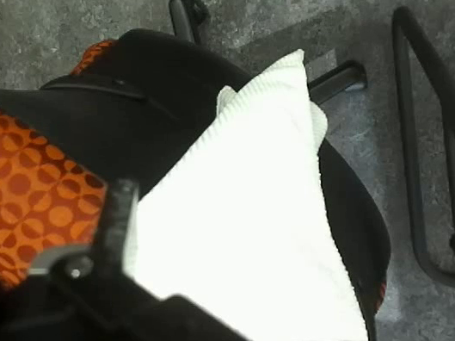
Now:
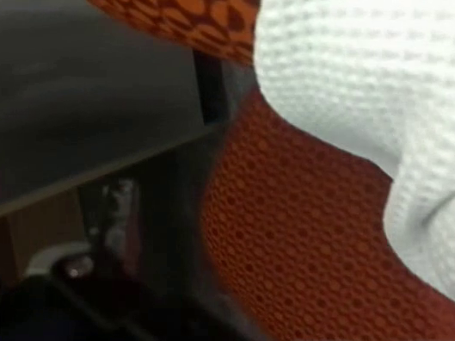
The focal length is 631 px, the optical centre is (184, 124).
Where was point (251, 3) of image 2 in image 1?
hidden
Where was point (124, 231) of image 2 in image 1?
on the gripper
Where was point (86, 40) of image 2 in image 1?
out of view
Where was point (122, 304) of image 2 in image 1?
on the gripper
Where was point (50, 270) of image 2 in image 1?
on the gripper
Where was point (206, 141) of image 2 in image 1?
out of view
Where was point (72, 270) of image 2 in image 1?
on the gripper
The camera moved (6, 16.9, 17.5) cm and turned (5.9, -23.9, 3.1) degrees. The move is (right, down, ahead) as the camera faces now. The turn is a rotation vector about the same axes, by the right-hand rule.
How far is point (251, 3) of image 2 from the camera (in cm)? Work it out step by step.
In image 1: hidden, so can't triangulate
Estimated depth: about 18.0 cm
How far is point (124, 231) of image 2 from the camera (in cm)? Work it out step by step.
In image 1: it moves with the camera, so can't triangulate
Estimated depth: about 13.0 cm
